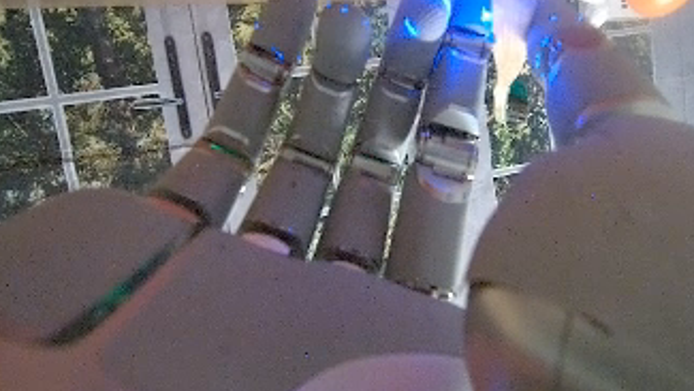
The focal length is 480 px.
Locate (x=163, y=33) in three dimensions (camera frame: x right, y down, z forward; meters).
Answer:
(-0.234, -0.200, 0.657)

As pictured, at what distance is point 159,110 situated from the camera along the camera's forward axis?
0.673 meters

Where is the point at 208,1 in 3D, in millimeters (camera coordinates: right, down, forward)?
(-172, -233, 631)

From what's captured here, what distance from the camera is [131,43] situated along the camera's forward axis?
65.3 centimetres

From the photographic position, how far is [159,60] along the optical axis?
0.663m

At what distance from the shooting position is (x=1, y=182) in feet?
2.153

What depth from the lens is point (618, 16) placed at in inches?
29.31

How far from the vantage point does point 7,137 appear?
649 mm

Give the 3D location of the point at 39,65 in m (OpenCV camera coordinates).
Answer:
(-0.367, -0.151, 0.640)

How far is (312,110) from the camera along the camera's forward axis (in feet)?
0.411

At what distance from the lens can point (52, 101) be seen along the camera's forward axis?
650 mm

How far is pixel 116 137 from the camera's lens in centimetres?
67.0
